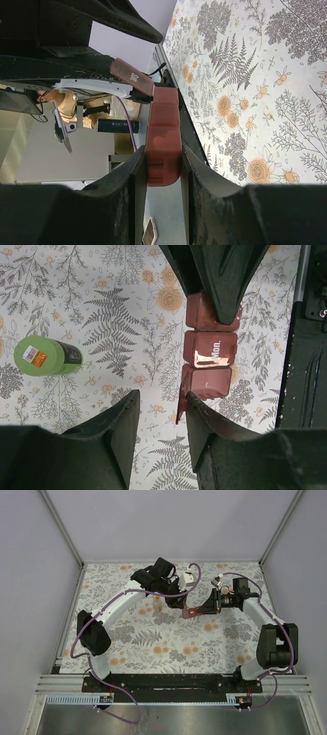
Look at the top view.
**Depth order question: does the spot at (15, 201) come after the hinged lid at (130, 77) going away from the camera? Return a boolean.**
false

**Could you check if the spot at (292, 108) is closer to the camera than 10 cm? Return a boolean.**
false

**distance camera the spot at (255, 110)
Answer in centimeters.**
32.5 cm

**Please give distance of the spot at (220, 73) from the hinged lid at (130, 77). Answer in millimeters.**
299 mm

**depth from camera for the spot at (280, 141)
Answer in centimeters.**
27.9 cm

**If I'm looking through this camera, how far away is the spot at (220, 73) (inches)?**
16.5 in

